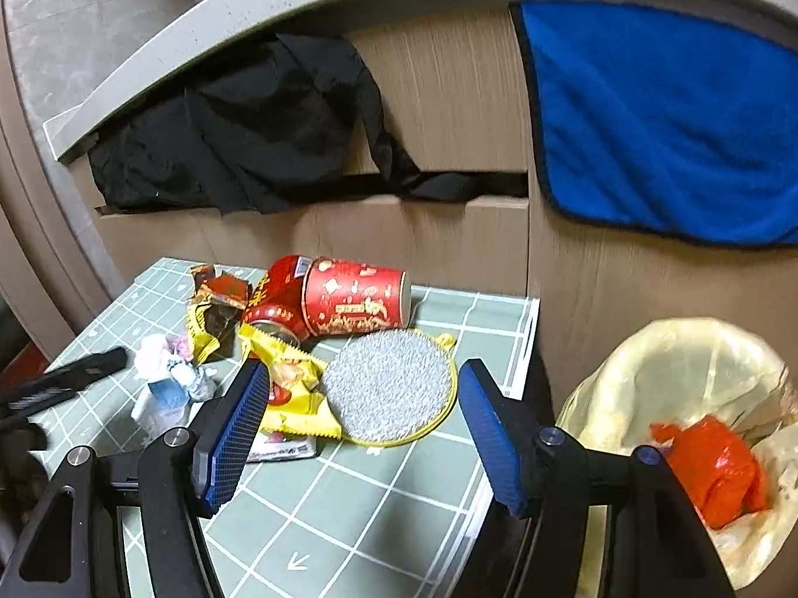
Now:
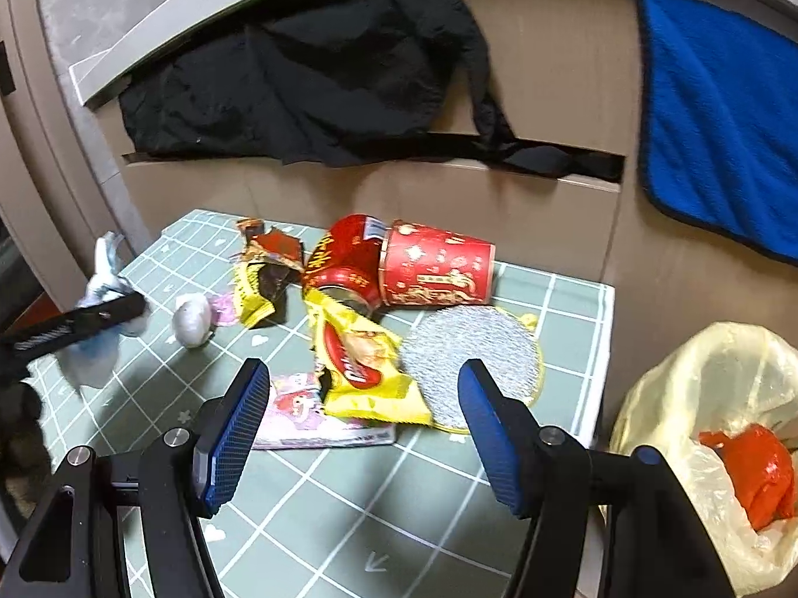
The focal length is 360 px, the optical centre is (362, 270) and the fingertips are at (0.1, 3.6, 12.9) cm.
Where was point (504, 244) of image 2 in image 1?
[424, 270]
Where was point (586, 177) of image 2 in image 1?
[495, 197]
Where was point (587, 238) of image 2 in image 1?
[505, 255]
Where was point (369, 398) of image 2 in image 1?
[280, 414]
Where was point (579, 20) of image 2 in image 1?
[463, 48]
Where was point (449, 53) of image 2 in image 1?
[345, 102]
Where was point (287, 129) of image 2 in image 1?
[225, 182]
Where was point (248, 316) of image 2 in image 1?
[199, 352]
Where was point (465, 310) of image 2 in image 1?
[383, 334]
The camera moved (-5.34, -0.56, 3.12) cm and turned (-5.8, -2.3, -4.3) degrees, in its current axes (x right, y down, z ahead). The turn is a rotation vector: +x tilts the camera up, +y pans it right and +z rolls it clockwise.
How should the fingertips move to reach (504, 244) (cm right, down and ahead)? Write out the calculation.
In image 1: (424, 270)
Lens distortion: too large to triangulate
Estimated depth ≈ 31.7 cm
Right of the camera ≈ 13.3 cm
Down from the camera ≈ -2.5 cm
Offset = (right, down, depth) − fingertips = (13.3, -2.5, 31.7) − (0.1, 3.6, 12.9) = (13.2, -6.1, 18.8) cm
Between the fingers? no
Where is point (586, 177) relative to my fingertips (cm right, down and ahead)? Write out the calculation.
In image 1: (495, 197)
Lens distortion: too large to triangulate
Estimated depth ≈ 24.1 cm
Right of the camera ≈ 17.9 cm
Down from the camera ≈ -7.5 cm
Offset = (right, down, depth) − fingertips = (17.9, -7.5, 24.1) − (0.1, 3.6, 12.9) = (17.8, -11.1, 11.2) cm
Between the fingers? no
